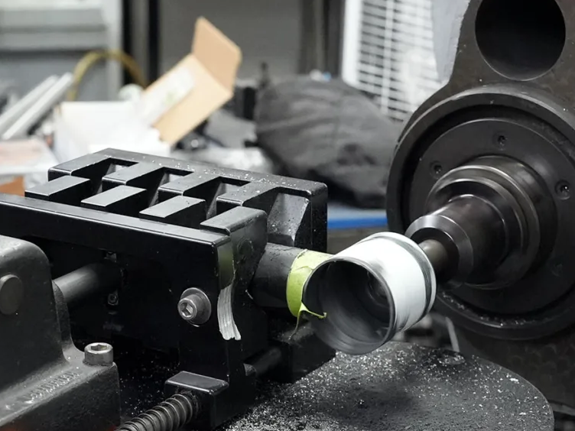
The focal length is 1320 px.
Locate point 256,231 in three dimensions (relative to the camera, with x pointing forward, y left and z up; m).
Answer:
(0.94, 0.02, -0.01)

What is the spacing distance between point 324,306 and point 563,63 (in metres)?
0.36

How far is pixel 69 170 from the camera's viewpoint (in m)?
1.04

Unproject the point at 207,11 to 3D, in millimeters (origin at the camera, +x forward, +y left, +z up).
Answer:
(3442, 205, 523)

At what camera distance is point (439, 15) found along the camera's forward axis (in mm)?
1546

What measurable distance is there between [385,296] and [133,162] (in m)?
0.25

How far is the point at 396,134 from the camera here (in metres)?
2.08

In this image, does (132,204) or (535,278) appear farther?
(535,278)

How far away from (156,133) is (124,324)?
1.19 meters

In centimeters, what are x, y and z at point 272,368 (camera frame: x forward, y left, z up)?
(99, 1, -11)

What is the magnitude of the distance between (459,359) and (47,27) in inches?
80.4

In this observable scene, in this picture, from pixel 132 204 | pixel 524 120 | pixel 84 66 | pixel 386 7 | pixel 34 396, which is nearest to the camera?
pixel 34 396

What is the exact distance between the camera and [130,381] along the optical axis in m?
0.98

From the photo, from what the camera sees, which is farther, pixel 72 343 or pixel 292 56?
pixel 292 56

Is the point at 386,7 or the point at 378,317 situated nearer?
the point at 378,317

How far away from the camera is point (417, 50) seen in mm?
2192

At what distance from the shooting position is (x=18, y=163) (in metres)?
2.04

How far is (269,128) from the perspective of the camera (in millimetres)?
2131

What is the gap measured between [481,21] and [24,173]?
99cm

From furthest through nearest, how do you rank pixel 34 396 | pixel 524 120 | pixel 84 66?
pixel 84 66 → pixel 524 120 → pixel 34 396

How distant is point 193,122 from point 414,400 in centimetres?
129

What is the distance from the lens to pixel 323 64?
3.53 m

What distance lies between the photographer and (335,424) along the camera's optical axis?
3.05ft
